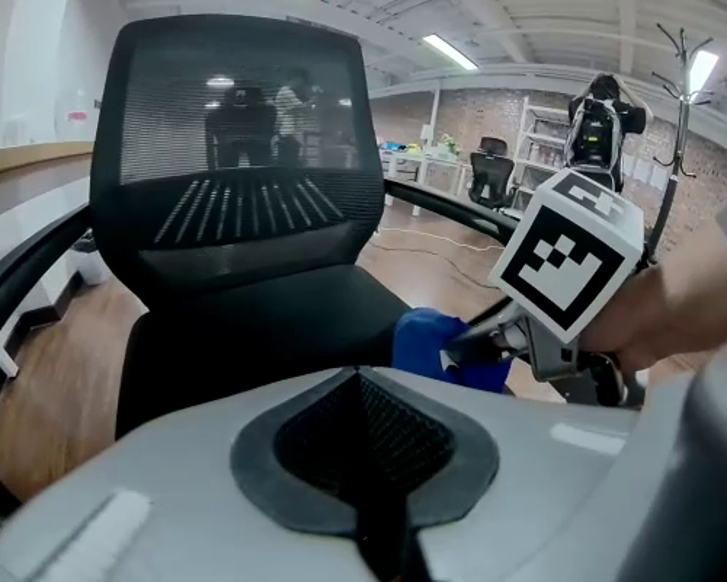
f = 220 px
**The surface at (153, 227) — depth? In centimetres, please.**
I'd estimate 22.8 centimetres.

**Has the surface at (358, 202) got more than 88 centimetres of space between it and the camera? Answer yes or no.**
No

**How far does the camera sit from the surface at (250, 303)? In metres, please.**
Roughly 0.370 metres.

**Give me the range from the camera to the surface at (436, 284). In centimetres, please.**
Depth: 139.9 centimetres.

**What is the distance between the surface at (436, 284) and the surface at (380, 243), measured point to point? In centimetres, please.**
Straight line: 64.4 centimetres.

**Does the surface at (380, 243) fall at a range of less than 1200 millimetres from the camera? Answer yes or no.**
No

